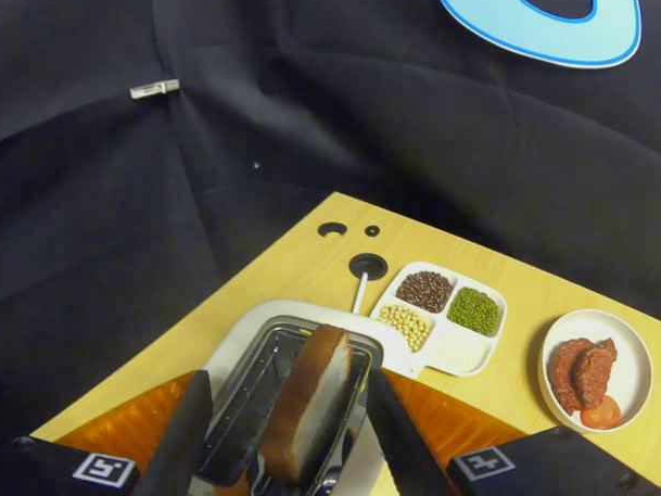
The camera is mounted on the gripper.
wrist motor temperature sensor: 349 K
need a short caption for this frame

Gripper with bread on a food-prep table

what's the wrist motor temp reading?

The wrist motor temperature reads 349 K.

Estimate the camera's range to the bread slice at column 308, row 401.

5.4 inches

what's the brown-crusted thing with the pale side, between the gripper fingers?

A slice of bread

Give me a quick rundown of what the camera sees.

A gripper with black and orange fingers is over a slice of bread at a white-rimmed appliance with a dark opening. On the light wood surface to the right are a divided tray of beans and a white bowl with reddish-brown food. Dark fabric hangs behind it all.

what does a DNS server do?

It translates domain names into IP addresses so computers can find each other.

